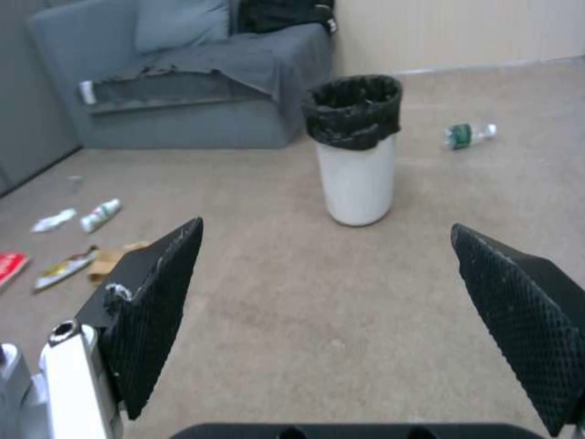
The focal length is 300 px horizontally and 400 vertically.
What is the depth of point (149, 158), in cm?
150.2
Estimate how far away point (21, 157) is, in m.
1.585
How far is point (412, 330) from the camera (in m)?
0.595
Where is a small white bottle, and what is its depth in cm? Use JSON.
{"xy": [90, 223], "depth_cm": 110.6}
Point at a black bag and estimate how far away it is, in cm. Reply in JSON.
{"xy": [352, 113], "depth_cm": 69.7}
